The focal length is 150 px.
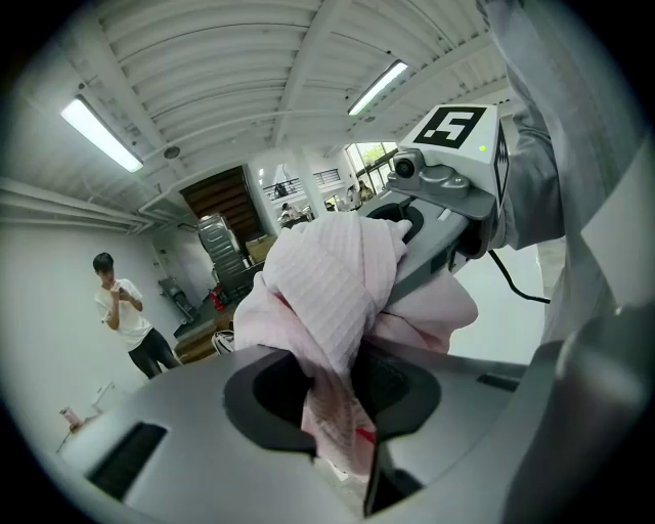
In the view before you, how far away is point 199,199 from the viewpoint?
98.55 inches

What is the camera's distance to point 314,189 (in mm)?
2900

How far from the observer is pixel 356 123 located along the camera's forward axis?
283.7cm

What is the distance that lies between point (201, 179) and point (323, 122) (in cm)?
257.2

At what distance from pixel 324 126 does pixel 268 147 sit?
4.182ft

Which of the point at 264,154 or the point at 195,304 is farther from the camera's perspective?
the point at 195,304

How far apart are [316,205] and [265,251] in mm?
1315

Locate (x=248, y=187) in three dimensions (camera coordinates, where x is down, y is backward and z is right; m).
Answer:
(-1.674, -3.100, -1.837)

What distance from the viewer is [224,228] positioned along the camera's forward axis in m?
2.468

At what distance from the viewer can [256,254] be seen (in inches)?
99.05

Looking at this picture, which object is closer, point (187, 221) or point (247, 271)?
point (247, 271)

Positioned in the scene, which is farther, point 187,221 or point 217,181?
point 187,221

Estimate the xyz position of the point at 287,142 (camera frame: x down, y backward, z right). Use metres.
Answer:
(-2.322, -2.542, -0.819)

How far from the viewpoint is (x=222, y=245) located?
2465mm

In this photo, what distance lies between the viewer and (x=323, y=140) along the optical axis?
2.920 m

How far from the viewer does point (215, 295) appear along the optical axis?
8.411 feet

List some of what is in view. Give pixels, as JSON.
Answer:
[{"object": "person", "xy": [128, 312]}]

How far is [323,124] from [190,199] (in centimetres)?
309.5
